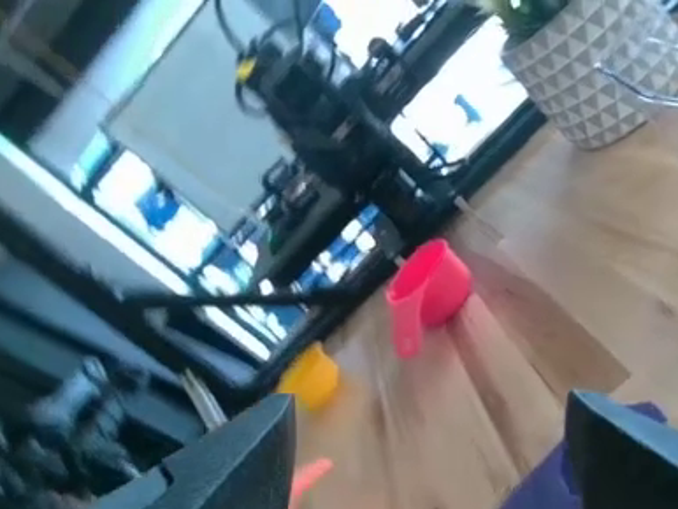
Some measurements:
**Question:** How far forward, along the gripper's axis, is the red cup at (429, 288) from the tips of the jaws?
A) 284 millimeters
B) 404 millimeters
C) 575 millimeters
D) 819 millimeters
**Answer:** B) 404 millimeters

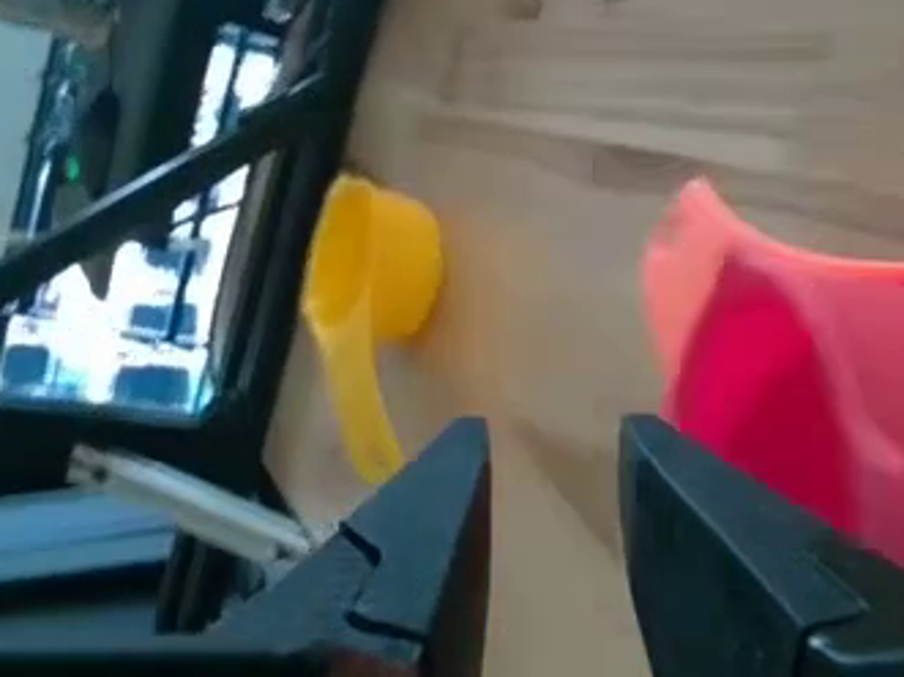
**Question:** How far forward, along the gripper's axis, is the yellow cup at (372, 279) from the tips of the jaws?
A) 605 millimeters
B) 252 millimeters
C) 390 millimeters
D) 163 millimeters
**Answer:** B) 252 millimeters

